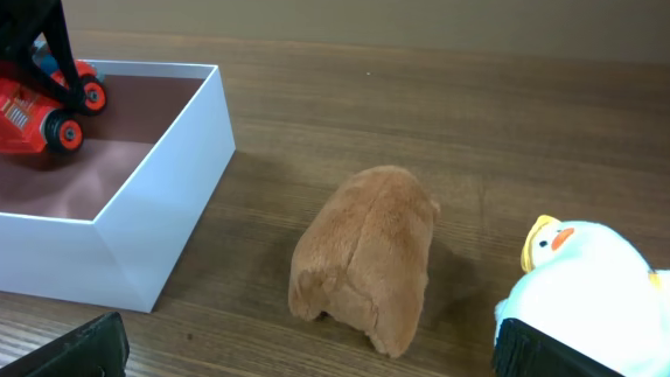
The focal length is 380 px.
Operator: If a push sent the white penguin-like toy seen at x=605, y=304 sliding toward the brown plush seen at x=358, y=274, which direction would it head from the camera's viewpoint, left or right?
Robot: Left.
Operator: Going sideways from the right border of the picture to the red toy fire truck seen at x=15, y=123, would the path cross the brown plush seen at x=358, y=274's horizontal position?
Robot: Yes.
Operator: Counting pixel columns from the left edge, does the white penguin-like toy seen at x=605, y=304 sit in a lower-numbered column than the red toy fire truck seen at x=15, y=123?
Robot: No.
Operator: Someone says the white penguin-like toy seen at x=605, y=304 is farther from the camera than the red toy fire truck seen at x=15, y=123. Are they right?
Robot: No.
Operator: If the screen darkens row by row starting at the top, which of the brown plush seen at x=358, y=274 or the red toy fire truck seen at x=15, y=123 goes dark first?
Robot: The red toy fire truck.
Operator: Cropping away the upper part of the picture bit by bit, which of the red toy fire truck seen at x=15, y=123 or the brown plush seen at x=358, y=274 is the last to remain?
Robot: The brown plush.
